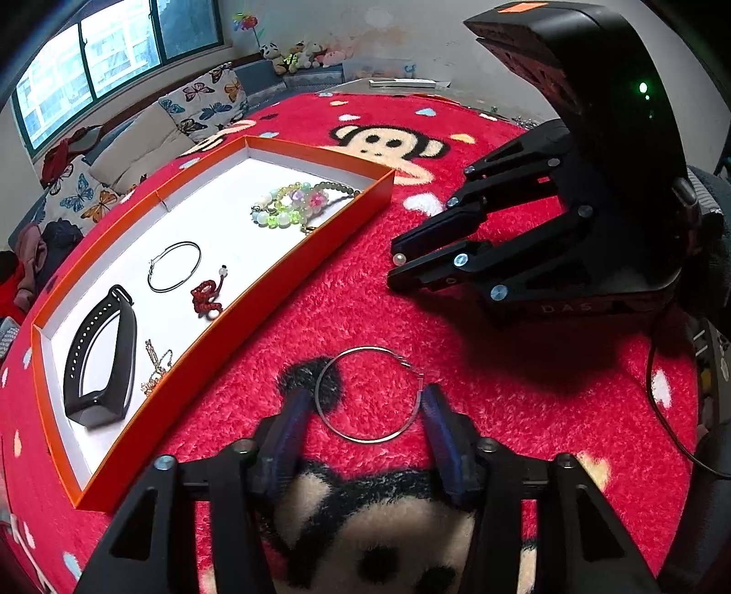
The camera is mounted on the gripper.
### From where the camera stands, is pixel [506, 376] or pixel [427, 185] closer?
pixel [506, 376]

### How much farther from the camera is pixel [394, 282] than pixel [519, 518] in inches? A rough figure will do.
4 inches

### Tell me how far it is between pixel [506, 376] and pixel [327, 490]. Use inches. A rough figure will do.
4 inches

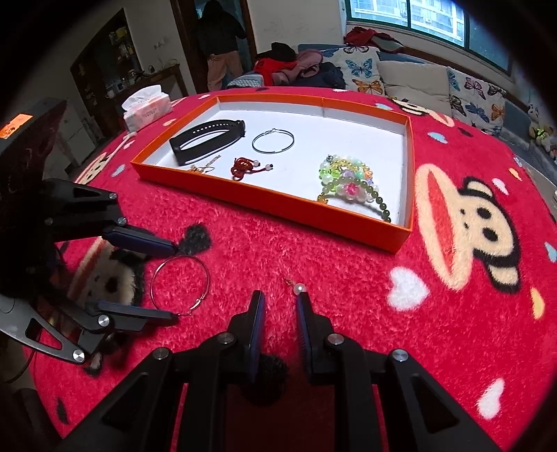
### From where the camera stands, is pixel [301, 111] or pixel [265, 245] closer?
pixel [265, 245]

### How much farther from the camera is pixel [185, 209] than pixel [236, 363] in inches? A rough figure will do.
5 inches

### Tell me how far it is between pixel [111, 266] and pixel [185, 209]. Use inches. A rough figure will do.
4 inches

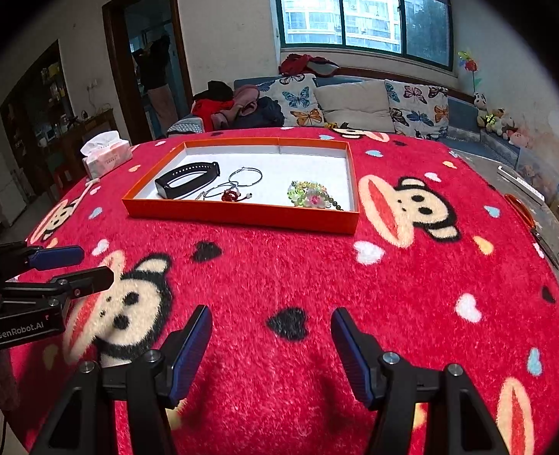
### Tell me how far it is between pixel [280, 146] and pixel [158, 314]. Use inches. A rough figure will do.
12 inches

